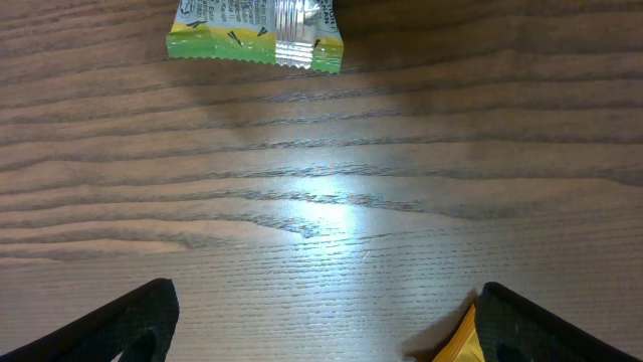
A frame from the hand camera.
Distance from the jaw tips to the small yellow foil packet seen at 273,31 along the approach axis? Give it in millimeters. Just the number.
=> 43
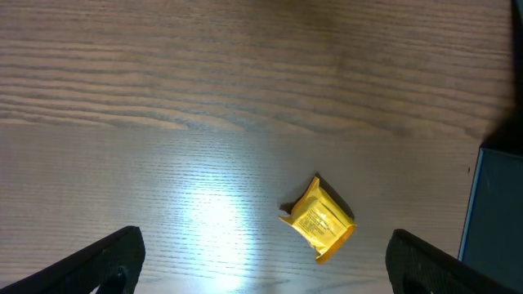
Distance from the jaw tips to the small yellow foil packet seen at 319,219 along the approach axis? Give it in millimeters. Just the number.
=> 144
